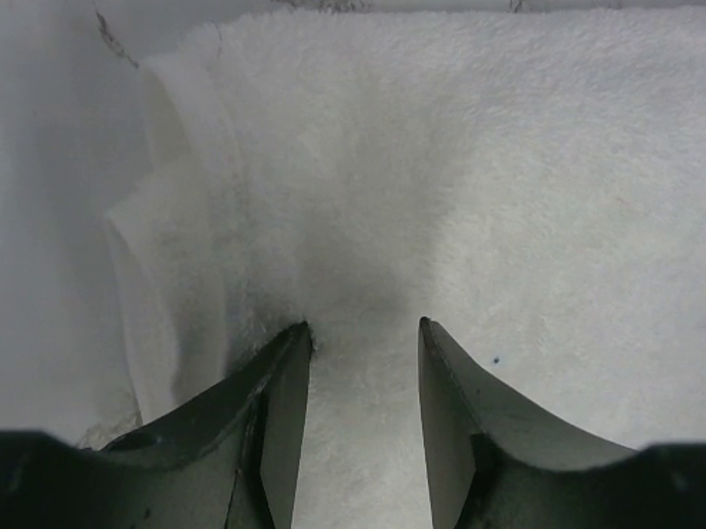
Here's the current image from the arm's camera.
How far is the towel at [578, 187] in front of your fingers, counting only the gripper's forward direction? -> Approx. 0.048 m.
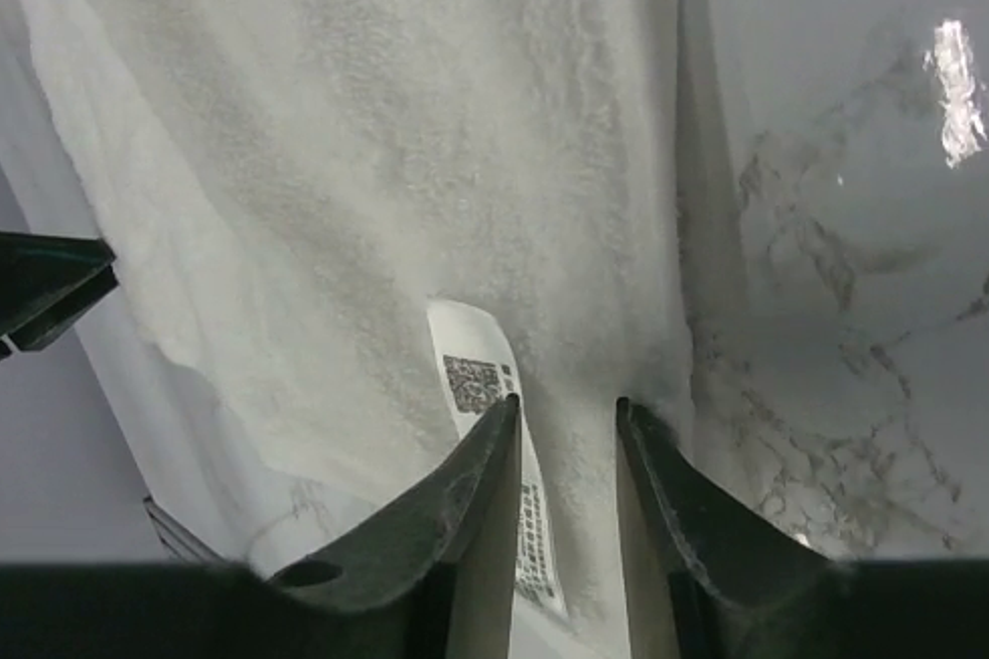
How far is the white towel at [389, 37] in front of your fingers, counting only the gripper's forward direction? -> Approx. 0.071 m.
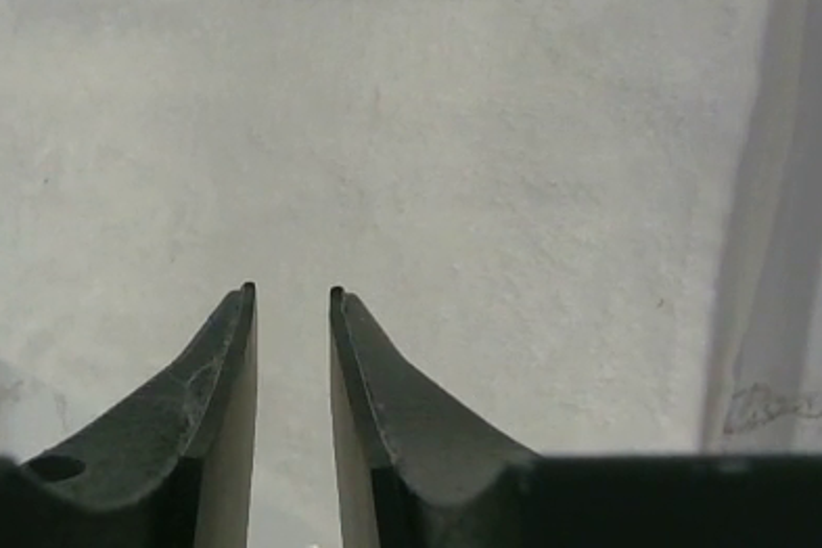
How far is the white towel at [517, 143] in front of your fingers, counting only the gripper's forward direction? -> Approx. 0.083 m.
